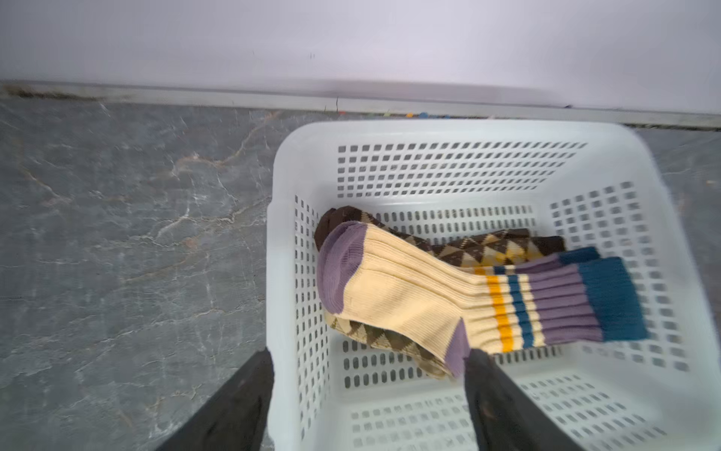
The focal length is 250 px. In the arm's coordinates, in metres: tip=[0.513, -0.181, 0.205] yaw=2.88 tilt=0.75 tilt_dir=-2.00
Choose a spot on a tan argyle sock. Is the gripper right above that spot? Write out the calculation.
Tan argyle sock: at (375, 335)
Spot straight below the gripper: (340, 325)
Error right in the picture ≈ 0.036 m
Error up in the picture ≈ -0.012 m
Picture right, in the arm's axes = (cos(yaw), sin(yaw)) = (cos(2.88), sin(2.88)) = (-0.966, 0.259)
Picture up, in the arm's axes = (-sin(yaw), cos(yaw)) = (-0.259, -0.966)
Move = error right × picture right + error up × picture up = 0.036 × (-0.966, 0.259) + (-0.012) × (-0.259, -0.966) = (-0.032, 0.021) m
New position = tip + move = (0.513, -0.181) + (-0.032, 0.021) = (0.481, -0.160) m
Length of the move = √((-0.032)² + 0.021²) = 0.038 m
Lined up (within 0.02 m)? 0.038 ≥ 0.02, so no
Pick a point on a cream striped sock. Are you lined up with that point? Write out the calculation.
Cream striped sock: at (410, 288)
Spot straight below the gripper: (340, 325)
Error right in the picture ≈ 0.061 m
Error up in the picture ≈ 0.030 m
Picture right, in the arm's axes = (cos(yaw), sin(yaw)) = (cos(2.88), sin(2.88)) = (-0.966, 0.259)
Picture up, in the arm's axes = (-sin(yaw), cos(yaw)) = (-0.259, -0.966)
Move = error right × picture right + error up × picture up = 0.061 × (-0.966, 0.259) + 0.030 × (-0.259, -0.966) = (-0.067, -0.013) m
New position = tip + move = (0.513, -0.181) + (-0.067, -0.013) = (0.446, -0.194) m
Length of the move = √((-0.067)² + (-0.013)²) = 0.068 m
Lined up (within 0.02 m)? 0.068 ≥ 0.02, so no
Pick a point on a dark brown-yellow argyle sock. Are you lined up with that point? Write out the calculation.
Dark brown-yellow argyle sock: at (488, 250)
Spot straight below the gripper: (340, 325)
Error right in the picture ≈ 0.169 m
Error up in the picture ≈ 0.070 m
Picture right, in the arm's axes = (cos(yaw), sin(yaw)) = (cos(2.88), sin(2.88)) = (-0.966, 0.259)
Picture up, in the arm's axes = (-sin(yaw), cos(yaw)) = (-0.259, -0.966)
Move = error right × picture right + error up × picture up = 0.169 × (-0.966, 0.259) + 0.070 × (-0.259, -0.966) = (-0.181, -0.024) m
New position = tip + move = (0.513, -0.181) + (-0.181, -0.024) = (0.332, -0.205) m
Length of the move = √((-0.181)² + (-0.024)²) = 0.183 m
Lined up (within 0.02 m)? 0.183 ≥ 0.02, so no
